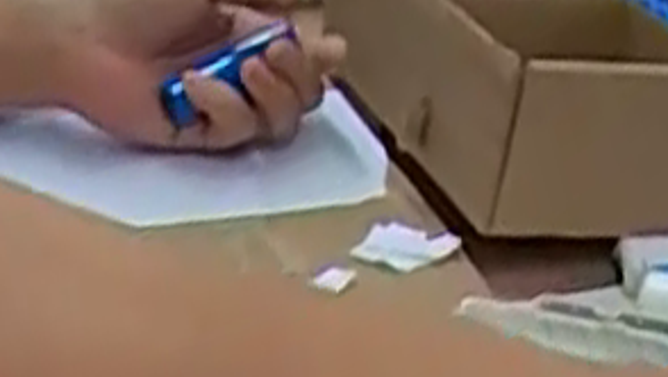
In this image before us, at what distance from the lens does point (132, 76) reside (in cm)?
77.3

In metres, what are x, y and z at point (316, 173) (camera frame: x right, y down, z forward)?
(-0.009, -0.008, 0.796)

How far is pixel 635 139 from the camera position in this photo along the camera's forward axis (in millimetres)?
666

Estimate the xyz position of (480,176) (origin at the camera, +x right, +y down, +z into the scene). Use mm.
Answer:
(64, -5, 670)

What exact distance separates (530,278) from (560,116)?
0.075 meters

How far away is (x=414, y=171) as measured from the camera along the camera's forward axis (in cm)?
74.1

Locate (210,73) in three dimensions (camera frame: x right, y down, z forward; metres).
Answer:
(-0.062, -0.057, 0.772)

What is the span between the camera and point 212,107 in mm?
759

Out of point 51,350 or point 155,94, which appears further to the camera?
point 155,94

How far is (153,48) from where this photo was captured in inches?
29.67

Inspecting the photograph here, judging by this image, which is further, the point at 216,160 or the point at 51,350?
the point at 216,160

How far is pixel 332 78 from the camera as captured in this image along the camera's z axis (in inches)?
31.95

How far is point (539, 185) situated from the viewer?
0.662 meters

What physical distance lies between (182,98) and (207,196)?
0.164 feet

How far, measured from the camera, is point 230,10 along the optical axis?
754 mm

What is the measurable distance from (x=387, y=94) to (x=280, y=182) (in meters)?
0.076

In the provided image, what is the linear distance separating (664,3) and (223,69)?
0.223 metres

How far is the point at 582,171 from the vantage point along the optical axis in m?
0.668

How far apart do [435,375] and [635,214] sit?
39.1 centimetres

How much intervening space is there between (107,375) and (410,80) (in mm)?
432
